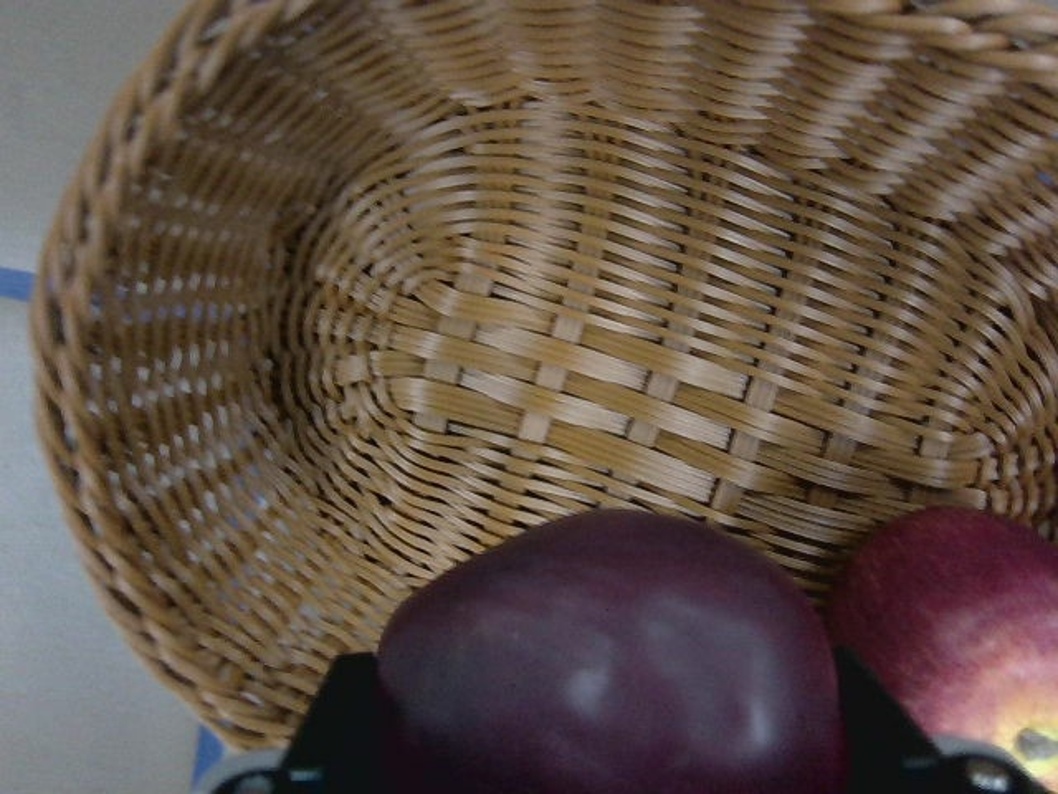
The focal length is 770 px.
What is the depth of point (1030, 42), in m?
0.172
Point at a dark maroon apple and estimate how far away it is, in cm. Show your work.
Position in the image: (619, 652)
Edges: (379, 652), (829, 652)
Span in the image = 829 − 379 = 450 px
Physical span ≈ 8.1 cm
Distance from the camera = focal length × physical span ÷ span in the image = 770 × 8.1 ÷ 450 = 13.9 cm
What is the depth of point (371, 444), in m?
0.251
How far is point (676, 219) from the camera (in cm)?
23.3
